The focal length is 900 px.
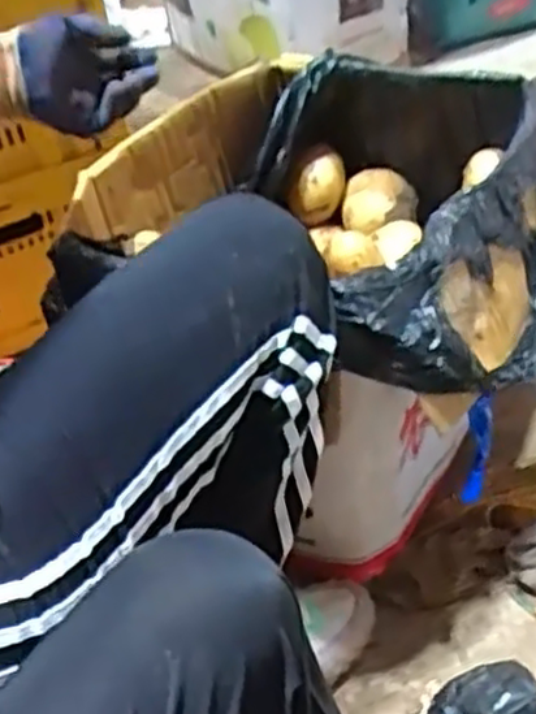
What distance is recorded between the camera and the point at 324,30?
162.6cm

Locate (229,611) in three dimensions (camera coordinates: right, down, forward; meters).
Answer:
(-0.018, 0.118, 0.405)

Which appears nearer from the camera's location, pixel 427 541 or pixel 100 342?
pixel 100 342

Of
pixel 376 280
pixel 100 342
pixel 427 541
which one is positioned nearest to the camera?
pixel 100 342

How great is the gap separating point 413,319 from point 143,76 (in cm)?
32.0

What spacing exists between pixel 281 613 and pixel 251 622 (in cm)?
2.0

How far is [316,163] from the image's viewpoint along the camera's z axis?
1.076 metres

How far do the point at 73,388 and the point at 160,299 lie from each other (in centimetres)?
8.1

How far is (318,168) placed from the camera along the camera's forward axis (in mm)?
1073

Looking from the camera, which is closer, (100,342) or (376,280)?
(100,342)

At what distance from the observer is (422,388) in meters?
0.738

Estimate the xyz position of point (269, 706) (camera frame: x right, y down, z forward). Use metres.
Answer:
(0.001, 0.166, 0.408)

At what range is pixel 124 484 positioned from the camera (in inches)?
22.92

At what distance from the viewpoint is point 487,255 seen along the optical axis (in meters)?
0.778

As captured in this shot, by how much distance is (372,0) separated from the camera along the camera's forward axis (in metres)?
1.605

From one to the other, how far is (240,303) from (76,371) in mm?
116

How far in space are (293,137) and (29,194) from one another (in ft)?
1.200

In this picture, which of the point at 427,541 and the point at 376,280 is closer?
the point at 376,280

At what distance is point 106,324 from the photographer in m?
0.593

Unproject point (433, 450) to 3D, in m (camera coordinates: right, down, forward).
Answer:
(0.183, 0.104, 0.975)

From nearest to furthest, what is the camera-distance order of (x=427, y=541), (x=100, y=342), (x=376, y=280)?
(x=100, y=342), (x=376, y=280), (x=427, y=541)

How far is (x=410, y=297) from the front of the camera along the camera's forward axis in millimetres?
728

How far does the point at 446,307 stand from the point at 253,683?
44.1 cm
